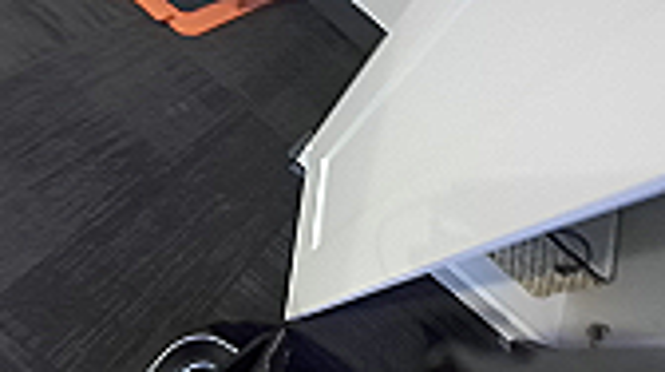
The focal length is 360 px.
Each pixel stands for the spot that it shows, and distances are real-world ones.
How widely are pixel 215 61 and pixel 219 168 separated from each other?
29.9 cm

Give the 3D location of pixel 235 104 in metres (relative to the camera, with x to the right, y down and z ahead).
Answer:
(-0.226, -0.222, 0.871)

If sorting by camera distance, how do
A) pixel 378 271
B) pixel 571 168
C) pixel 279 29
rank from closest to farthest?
pixel 571 168 → pixel 378 271 → pixel 279 29

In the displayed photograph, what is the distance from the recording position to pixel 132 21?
0.832m

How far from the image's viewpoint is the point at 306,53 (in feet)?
3.436

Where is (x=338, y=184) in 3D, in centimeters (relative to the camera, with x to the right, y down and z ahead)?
(2.0, -2.1, 65.4)

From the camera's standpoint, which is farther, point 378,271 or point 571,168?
point 378,271

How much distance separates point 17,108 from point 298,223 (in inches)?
22.47

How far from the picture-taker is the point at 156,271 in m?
0.659

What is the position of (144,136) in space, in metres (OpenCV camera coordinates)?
(-0.384, -0.123, 0.743)

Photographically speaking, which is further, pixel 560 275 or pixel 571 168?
pixel 560 275

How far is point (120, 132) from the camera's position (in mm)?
725

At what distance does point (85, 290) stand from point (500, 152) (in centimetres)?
66.4

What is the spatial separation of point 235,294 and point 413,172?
456 millimetres

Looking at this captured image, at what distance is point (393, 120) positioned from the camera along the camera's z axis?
520 mm

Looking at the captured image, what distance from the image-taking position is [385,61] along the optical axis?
59.1cm

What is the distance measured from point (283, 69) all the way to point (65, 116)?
52.5 centimetres

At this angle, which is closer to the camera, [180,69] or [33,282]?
[33,282]

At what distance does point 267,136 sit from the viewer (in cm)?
87.7

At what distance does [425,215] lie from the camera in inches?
15.52

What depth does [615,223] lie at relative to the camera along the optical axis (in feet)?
2.952

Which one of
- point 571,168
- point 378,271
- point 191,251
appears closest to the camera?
point 571,168

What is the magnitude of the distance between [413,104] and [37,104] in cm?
70.2
